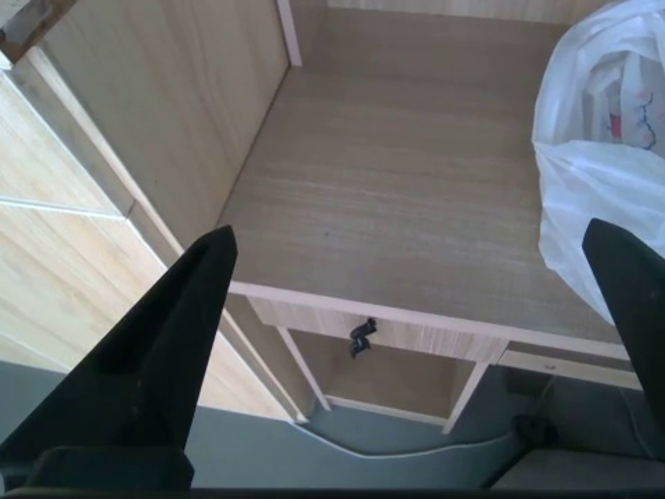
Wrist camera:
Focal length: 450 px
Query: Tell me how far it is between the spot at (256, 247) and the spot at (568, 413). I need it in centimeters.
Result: 90.7 cm
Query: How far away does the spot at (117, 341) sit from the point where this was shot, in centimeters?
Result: 9.0 cm
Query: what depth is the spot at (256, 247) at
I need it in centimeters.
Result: 47.2 cm
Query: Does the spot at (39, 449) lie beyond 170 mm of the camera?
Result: No
